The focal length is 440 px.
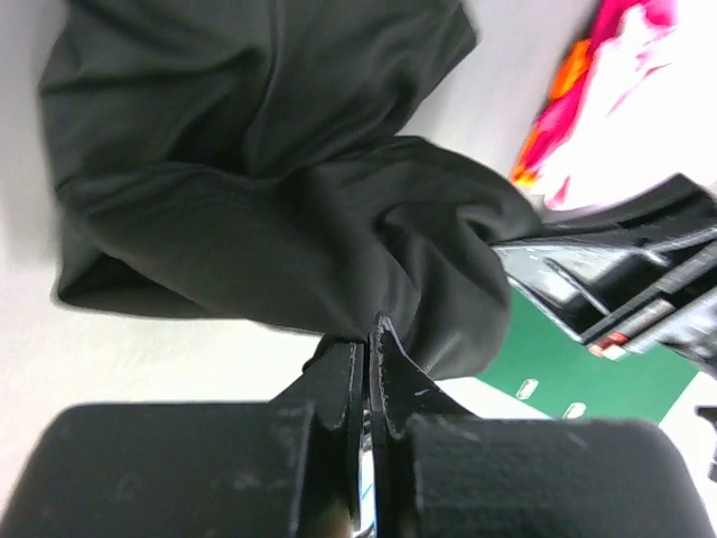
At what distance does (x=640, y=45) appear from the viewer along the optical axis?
42.7cm

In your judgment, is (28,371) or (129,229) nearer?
(129,229)

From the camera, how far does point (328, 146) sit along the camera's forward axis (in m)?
0.27

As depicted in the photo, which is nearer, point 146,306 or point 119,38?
point 119,38

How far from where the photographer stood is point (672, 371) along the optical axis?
59.6 centimetres

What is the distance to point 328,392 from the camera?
0.08 metres

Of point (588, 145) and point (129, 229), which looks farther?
point (588, 145)

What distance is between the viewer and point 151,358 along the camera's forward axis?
0.986 feet

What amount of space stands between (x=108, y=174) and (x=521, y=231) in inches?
8.48

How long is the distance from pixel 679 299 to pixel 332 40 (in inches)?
9.26

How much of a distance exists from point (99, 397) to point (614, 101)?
53.0 cm

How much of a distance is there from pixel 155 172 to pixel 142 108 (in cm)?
2.9

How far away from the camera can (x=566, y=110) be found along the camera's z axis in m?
0.48

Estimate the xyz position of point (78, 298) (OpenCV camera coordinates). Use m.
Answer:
(-0.147, 0.015, 0.224)

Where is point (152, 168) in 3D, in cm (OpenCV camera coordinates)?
(-10.2, -4.9, 20.9)

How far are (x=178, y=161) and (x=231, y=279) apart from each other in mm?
75

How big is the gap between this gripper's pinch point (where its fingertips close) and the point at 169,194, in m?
0.12

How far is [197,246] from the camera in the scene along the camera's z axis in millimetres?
198

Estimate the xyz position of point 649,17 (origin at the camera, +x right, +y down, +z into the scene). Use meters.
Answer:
(0.286, -0.253, 0.434)

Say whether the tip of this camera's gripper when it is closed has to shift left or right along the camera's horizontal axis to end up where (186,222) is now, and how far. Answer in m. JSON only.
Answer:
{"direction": "left", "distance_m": 0.084}

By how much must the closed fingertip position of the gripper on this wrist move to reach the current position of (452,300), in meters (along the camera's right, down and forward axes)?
(0.039, -0.005, 0.048)

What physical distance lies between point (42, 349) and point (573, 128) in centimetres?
51.4

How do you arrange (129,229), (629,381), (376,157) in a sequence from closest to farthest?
(129,229), (376,157), (629,381)

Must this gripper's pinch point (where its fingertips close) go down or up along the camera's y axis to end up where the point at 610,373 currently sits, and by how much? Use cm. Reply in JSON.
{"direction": "down", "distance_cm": 13.5}

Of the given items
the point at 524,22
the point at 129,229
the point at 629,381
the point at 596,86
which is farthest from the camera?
the point at 629,381

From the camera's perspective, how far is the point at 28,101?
0.17 metres

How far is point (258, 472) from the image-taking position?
3.1 centimetres
